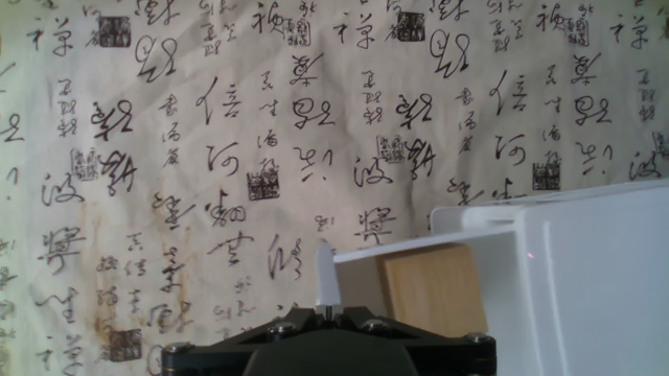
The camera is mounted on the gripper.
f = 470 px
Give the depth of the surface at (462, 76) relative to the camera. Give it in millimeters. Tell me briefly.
Roughly 503mm from the viewpoint.
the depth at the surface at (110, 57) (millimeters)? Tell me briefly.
About 468mm.
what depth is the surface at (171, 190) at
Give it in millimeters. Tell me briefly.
468mm from the camera.
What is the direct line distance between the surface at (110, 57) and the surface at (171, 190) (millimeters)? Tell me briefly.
Just about 144mm.
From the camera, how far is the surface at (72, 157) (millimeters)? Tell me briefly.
Looks like 461mm.
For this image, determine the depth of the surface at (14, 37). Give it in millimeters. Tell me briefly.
Close to 460mm.
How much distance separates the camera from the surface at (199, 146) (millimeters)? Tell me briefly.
It's 471mm away.
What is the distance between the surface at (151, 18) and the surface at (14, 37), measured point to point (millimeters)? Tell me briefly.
About 132mm, straight-line.
